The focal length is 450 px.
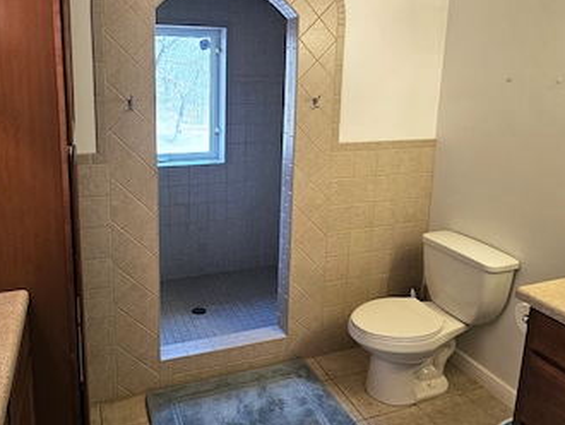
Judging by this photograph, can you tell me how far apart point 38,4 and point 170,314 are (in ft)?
7.34

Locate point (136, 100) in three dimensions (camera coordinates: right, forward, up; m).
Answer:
(-0.67, 1.91, 0.51)

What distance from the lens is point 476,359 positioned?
273 cm

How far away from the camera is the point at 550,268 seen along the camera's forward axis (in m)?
2.24

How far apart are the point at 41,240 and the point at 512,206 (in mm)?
2105

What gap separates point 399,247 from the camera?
9.26 feet

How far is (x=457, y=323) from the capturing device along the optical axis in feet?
8.13

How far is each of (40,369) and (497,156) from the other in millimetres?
2233

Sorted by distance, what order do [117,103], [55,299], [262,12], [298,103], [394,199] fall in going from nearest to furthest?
1. [55,299]
2. [117,103]
3. [298,103]
4. [394,199]
5. [262,12]

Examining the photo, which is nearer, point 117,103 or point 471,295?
point 117,103

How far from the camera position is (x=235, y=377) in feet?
8.29

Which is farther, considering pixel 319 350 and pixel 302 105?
pixel 319 350

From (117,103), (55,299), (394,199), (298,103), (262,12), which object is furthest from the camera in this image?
(262,12)

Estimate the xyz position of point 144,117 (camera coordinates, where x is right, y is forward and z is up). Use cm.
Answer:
(-64, 195, 44)

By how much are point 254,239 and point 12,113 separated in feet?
8.46

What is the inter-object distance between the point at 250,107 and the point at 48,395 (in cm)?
238

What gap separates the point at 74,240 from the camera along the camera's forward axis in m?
1.52

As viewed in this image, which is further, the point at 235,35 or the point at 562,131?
the point at 235,35

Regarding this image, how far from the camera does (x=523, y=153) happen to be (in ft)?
7.40

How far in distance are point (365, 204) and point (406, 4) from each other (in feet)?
3.66

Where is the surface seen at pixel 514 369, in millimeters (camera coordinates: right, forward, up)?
(1110, 2523, -738)

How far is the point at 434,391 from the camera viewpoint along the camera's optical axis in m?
2.57

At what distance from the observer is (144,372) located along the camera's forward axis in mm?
2339
